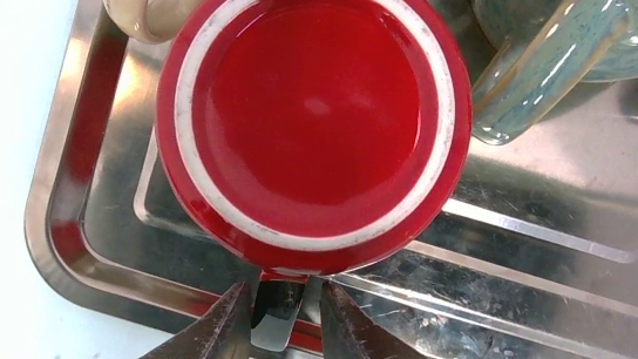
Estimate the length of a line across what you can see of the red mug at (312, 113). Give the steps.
Actual size ≈ 8.7 cm
Edge pixels: (183, 27), (443, 201)
Apparent size = √((443 - 183)² + (201 - 27)²) = 313 px
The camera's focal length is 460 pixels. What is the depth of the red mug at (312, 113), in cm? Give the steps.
Depth = focal length · actual size / apparent size = 460 · 8.7 / 313 = 12.8 cm
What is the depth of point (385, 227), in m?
0.127
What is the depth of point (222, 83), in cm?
13.0
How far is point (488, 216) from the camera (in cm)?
19.9
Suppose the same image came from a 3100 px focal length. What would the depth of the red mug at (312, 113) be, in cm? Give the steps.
Depth = focal length · actual size / apparent size = 3100 · 8.7 / 313 = 86.2 cm
